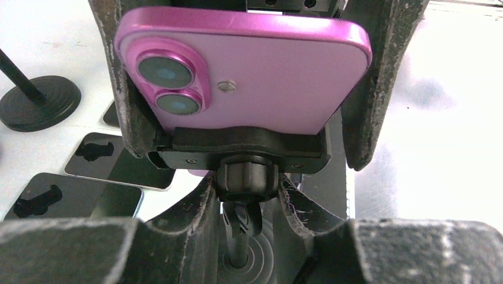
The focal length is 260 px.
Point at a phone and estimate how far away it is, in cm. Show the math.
Position in the image: (228, 69)
Edges: (125, 66), (356, 82)
Apparent span = sqrt((356 - 125)^2 + (82 - 66)^2) = 232 px
Actual span: about 6.6 cm
Distance = focal length * actual span / apparent span = 260 * 6.6 / 232 = 7.4 cm
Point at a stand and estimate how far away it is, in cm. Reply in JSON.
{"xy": [41, 102], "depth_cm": 39.4}
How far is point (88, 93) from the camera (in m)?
0.427
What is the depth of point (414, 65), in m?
0.487
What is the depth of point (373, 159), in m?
0.360
